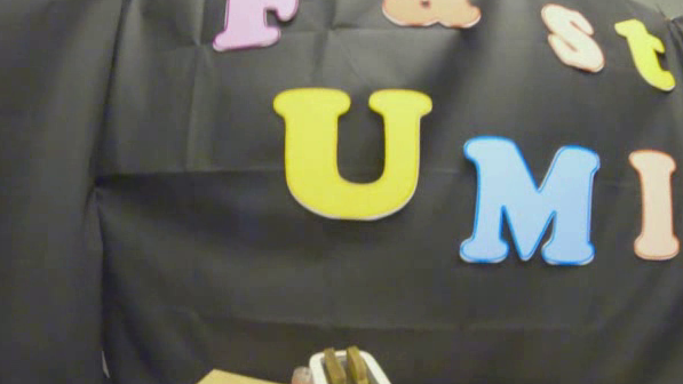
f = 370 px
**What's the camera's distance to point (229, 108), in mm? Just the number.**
879

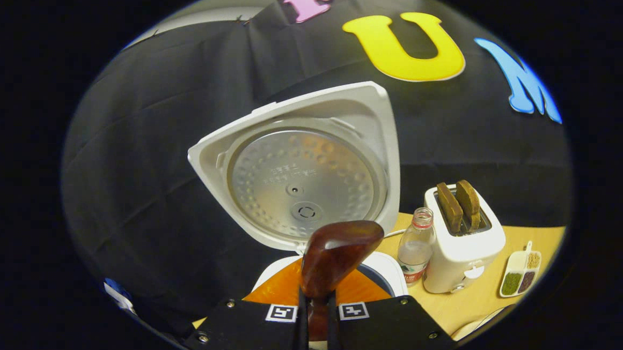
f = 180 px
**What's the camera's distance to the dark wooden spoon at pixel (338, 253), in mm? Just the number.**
67

